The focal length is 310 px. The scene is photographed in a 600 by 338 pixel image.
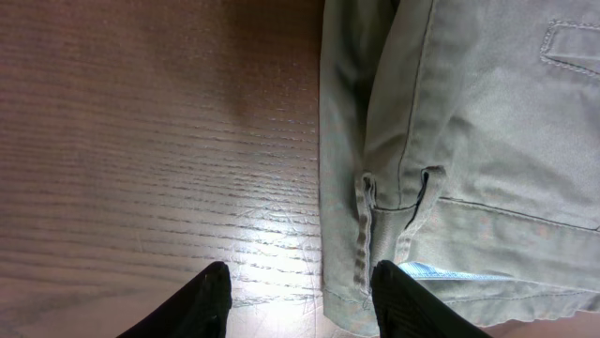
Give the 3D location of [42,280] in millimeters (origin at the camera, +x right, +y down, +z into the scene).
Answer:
(-140, 60, 163)

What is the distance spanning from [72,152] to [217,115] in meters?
0.072

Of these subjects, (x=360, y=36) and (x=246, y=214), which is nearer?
(x=360, y=36)

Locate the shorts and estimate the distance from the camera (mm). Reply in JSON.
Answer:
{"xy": [487, 141], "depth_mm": 152}

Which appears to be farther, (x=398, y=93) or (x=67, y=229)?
(x=67, y=229)

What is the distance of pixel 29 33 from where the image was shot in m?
0.128

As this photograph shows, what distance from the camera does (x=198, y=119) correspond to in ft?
0.478

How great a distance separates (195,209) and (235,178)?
0.027 metres

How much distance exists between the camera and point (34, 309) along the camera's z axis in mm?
167

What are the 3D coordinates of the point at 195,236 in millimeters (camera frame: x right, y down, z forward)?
(-58, 36, 164)

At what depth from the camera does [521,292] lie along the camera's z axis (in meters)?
0.187

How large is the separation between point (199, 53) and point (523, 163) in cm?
17.1

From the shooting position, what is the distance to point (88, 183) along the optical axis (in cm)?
15.0

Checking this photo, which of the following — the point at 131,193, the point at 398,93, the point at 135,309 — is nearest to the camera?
the point at 398,93

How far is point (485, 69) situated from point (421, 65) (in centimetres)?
3.7

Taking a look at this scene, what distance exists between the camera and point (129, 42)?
0.437 ft

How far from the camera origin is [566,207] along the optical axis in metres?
0.169

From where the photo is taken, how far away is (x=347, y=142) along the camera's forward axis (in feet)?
0.490
